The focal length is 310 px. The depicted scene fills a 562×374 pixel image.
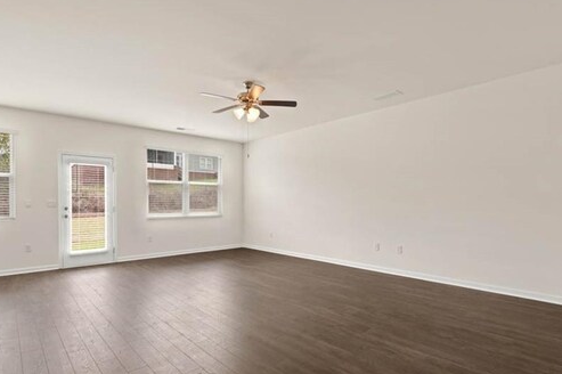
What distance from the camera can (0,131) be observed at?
5265 millimetres

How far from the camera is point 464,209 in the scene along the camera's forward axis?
4.32m

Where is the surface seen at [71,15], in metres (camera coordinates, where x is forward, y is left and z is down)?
(2.75, 1.72, -1.41)

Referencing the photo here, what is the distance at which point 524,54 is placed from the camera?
3.30m

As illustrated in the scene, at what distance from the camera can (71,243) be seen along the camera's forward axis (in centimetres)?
585

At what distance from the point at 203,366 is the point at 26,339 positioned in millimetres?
1762

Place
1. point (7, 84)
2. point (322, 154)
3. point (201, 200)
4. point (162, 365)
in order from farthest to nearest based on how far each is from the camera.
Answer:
point (201, 200) > point (322, 154) > point (7, 84) > point (162, 365)

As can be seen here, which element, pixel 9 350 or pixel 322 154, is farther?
pixel 322 154

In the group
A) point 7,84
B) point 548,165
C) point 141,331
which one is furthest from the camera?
point 7,84

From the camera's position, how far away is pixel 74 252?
588 centimetres

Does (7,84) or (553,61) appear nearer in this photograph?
(553,61)

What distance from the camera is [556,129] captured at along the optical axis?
11.7 ft

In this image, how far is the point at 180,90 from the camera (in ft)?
14.6

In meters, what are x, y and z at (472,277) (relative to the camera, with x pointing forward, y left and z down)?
(4.21, -2.68, 1.27)

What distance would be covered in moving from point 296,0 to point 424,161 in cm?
328

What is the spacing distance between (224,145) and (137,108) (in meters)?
2.85

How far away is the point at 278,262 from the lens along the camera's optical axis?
20.1 ft

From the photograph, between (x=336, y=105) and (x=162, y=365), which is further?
(x=336, y=105)

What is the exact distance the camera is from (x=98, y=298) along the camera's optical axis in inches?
158

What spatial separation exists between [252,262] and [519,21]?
5.25 metres

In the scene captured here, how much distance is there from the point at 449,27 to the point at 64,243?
21.7ft

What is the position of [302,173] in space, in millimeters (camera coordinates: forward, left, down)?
(6773, -486, -268)

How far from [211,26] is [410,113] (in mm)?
3394
